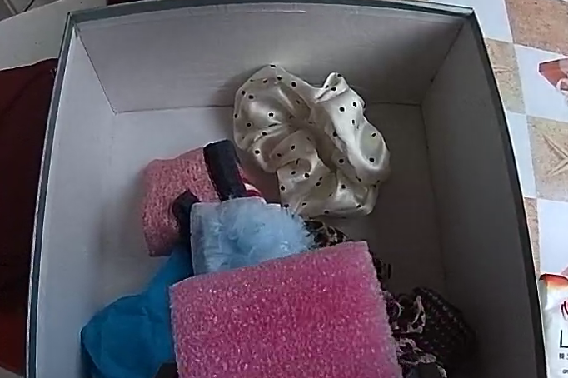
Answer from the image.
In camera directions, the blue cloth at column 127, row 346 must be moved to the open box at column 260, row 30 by 5.8 centimeters right, 15.6 centimeters up and 2.4 centimeters forward.
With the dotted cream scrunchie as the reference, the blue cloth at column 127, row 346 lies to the left in the picture.
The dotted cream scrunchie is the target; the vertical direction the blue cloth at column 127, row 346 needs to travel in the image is up.
